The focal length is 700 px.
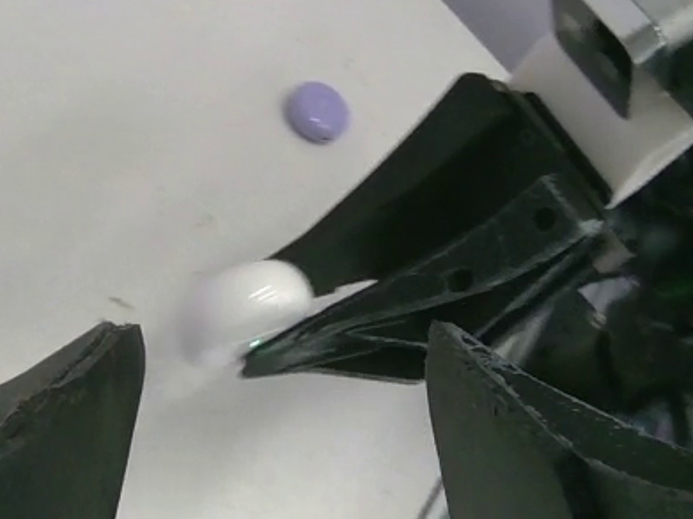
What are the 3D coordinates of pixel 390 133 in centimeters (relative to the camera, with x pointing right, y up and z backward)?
(3.7, 10.7, -59.5)

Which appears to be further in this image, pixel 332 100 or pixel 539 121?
pixel 332 100

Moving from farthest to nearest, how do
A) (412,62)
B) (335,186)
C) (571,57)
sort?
1. (412,62)
2. (335,186)
3. (571,57)

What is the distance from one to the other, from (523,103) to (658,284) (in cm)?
14.5

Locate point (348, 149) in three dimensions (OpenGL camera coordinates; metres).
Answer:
(0.001, 0.088, -0.559)

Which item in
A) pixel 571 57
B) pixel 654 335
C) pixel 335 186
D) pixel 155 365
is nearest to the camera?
pixel 571 57

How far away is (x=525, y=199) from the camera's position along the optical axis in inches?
8.79

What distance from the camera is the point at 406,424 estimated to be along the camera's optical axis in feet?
1.594

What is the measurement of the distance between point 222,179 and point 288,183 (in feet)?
0.176

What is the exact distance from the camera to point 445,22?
0.706 meters

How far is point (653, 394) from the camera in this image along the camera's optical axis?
0.477 meters

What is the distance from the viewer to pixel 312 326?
0.236 meters

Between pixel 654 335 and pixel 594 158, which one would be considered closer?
pixel 594 158

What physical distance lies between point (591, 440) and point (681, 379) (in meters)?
0.417

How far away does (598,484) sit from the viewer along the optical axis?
70 mm

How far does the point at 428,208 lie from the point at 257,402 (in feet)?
0.721

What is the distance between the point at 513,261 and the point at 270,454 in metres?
0.249

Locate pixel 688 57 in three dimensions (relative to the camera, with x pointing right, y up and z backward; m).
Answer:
(0.093, 0.055, -0.198)

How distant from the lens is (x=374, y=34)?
63.6 cm

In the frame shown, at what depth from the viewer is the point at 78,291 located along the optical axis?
39.3 cm

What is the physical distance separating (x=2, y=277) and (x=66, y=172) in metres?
0.081

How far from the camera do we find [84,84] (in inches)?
17.63

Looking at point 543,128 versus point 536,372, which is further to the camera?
point 536,372
